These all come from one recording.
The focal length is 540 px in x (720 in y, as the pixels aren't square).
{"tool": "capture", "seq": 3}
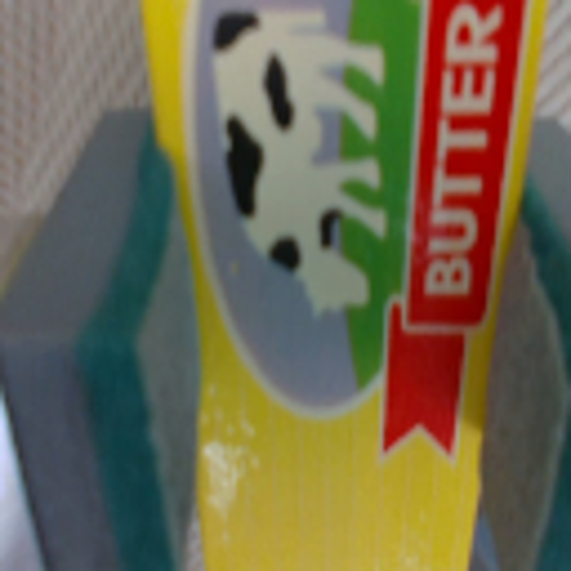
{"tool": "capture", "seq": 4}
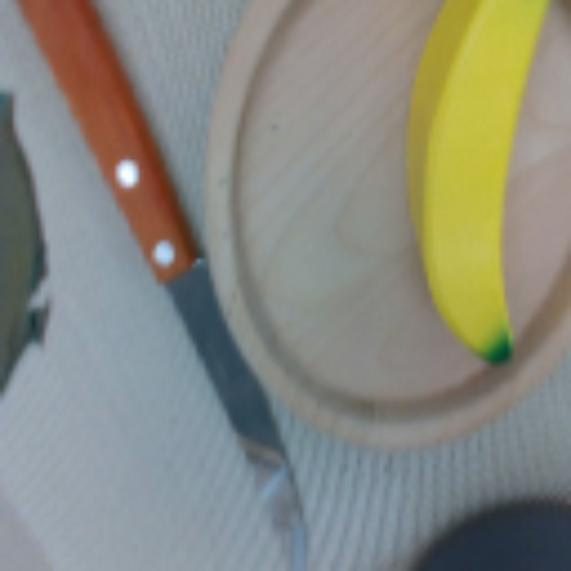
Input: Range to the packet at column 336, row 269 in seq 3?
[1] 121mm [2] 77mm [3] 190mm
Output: 2
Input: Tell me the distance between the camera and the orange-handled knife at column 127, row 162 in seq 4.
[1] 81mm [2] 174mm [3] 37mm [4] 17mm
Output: 2
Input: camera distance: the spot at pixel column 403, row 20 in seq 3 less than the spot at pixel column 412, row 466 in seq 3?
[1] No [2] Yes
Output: 2
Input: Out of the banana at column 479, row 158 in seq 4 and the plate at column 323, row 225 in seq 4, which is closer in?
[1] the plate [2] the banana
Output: 2
